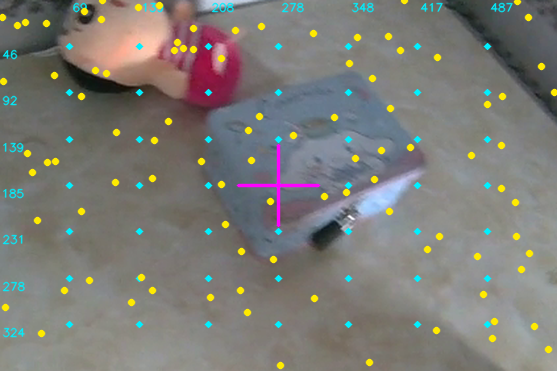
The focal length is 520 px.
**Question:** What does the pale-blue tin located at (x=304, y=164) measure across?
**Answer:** 19 cm.

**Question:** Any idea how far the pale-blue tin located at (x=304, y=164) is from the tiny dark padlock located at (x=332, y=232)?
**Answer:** 7 cm.

